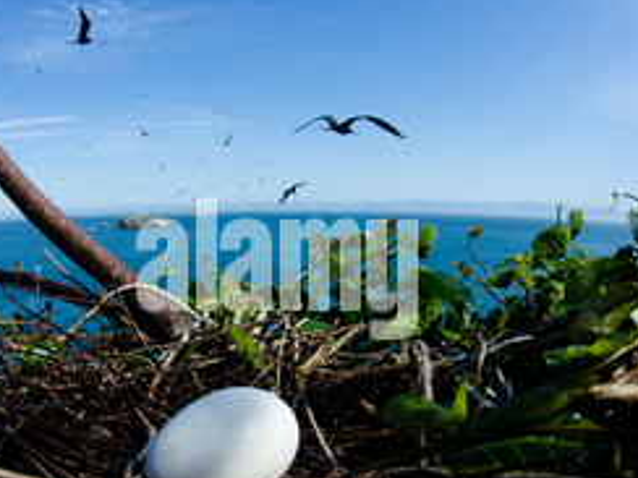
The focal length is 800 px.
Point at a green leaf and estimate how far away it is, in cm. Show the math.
Position in the image: (513, 455)
Opposite edges: (448, 466), (581, 445)
Apparent span = √((581 − 448)² + (466 − 445)²) = 135 px
Actual span ≈ 6.9 cm
Depth = focal length × actual span / apparent span = 800 × 6.9 / 135 = 40.9 cm
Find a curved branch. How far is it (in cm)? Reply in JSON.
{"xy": [45, 223], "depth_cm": 74.9}
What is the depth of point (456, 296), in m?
0.601
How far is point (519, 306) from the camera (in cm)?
59.5
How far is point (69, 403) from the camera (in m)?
0.569
